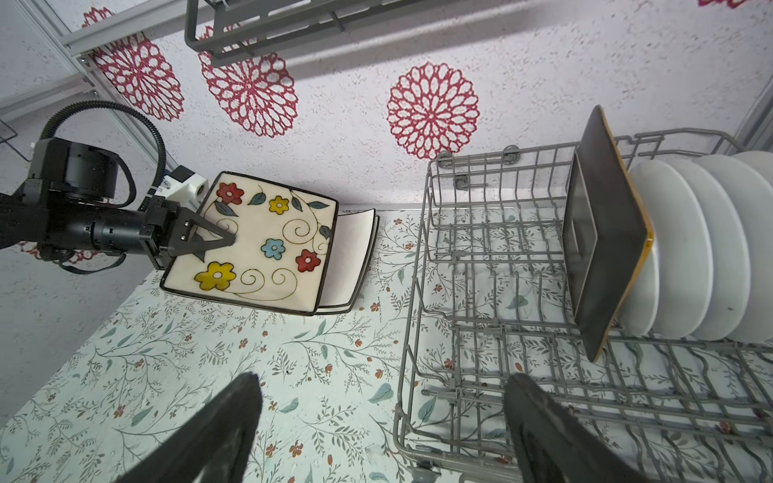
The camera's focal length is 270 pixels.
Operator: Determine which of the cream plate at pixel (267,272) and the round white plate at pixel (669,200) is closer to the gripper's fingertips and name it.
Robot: the round white plate
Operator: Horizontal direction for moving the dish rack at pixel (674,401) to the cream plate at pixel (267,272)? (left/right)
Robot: left
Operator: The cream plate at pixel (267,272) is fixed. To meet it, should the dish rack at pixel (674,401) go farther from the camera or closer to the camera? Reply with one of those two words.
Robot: farther
